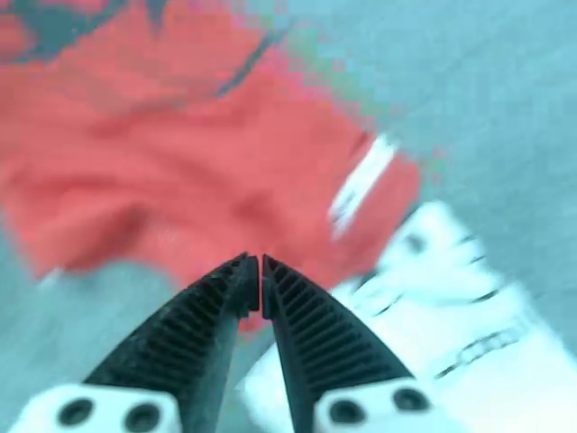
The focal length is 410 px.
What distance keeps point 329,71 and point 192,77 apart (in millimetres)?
63

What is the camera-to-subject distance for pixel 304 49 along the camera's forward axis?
18.6 centimetres

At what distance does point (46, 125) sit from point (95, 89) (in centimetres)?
2.7

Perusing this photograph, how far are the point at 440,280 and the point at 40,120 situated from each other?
0.664 ft

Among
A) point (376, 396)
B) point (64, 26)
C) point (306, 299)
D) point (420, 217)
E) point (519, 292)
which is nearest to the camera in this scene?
point (376, 396)

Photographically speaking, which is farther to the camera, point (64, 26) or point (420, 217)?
point (420, 217)

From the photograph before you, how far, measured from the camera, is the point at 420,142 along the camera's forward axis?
0.681ft

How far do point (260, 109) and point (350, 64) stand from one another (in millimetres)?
47

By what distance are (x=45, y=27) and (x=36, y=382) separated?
0.178 meters

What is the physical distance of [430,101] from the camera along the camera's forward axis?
203mm

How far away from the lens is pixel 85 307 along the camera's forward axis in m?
0.209

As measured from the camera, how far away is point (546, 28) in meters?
0.200

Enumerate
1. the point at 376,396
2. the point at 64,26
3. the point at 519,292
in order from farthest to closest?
the point at 519,292, the point at 64,26, the point at 376,396

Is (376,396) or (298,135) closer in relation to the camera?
(376,396)

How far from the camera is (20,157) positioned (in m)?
0.183

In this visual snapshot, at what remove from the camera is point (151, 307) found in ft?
0.700

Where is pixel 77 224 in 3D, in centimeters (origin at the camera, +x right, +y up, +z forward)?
(-9.8, -0.6, 19.6)

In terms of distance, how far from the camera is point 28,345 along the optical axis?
21.2 cm

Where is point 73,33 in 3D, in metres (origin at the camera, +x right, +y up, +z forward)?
(-0.087, 0.074, 0.171)

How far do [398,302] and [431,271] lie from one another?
0.075 ft

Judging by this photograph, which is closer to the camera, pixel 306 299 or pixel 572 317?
pixel 306 299

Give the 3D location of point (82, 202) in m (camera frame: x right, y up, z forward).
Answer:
(-0.094, 0.005, 0.193)

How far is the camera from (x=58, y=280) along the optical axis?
0.203 metres
